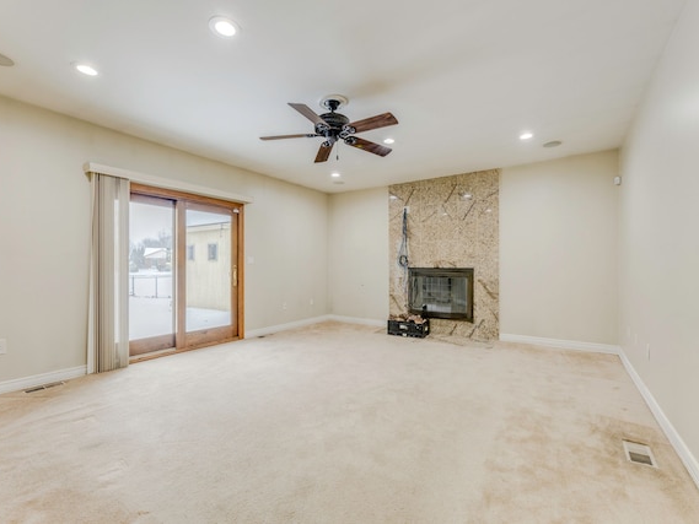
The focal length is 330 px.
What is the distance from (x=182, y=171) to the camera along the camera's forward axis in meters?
4.66

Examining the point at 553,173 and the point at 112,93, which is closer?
the point at 112,93

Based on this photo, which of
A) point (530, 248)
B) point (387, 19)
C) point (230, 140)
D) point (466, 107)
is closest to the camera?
point (387, 19)

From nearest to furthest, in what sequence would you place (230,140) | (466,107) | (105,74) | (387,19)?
(387,19) < (105,74) < (466,107) < (230,140)

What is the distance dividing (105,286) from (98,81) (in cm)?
214

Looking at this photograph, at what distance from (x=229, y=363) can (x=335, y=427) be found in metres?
2.13

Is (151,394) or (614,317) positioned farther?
(614,317)

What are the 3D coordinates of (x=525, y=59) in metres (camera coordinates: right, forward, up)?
(1.35, 2.55, 1.56)

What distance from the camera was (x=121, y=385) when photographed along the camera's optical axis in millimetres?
3389

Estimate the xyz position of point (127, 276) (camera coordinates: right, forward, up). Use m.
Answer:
(-2.65, 4.04, -0.18)

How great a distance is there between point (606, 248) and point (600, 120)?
6.06 feet

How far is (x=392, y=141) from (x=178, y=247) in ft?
10.5

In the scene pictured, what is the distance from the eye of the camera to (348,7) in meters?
2.06

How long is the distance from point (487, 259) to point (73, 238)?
18.1 ft

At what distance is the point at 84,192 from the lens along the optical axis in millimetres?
3748

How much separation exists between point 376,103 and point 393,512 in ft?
10.5

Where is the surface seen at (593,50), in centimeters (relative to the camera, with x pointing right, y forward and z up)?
(181, 244, 156)

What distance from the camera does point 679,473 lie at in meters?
1.92

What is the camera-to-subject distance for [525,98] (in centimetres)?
314

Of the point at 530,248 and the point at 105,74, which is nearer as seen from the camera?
the point at 105,74

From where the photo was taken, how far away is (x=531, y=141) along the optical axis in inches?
166

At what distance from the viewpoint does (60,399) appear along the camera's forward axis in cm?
304

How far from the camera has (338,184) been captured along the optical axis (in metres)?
6.47
